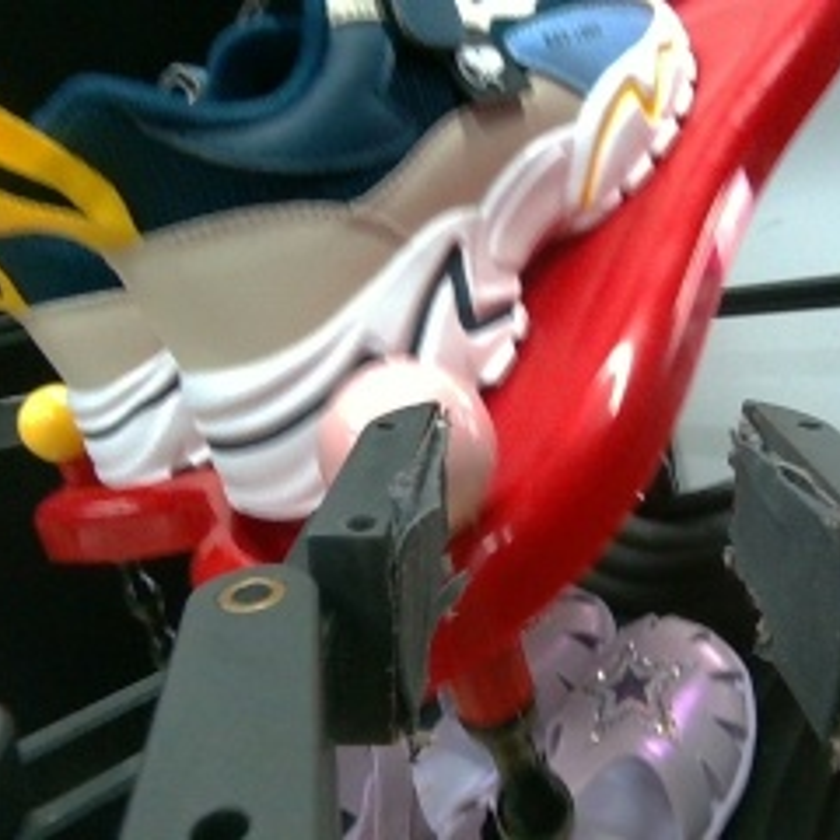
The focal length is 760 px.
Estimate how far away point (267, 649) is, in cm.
6.2
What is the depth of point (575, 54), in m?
0.212
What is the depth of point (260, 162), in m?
0.160
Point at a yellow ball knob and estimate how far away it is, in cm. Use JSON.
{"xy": [47, 421], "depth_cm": 30.3}
